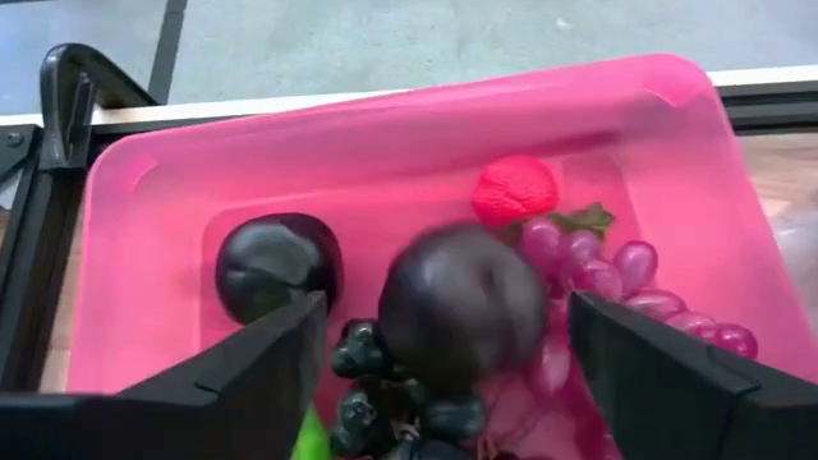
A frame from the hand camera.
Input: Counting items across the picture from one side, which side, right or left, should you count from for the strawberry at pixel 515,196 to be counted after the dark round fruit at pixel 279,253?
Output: Left.
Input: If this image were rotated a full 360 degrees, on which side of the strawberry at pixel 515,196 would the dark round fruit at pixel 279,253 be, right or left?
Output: Left.
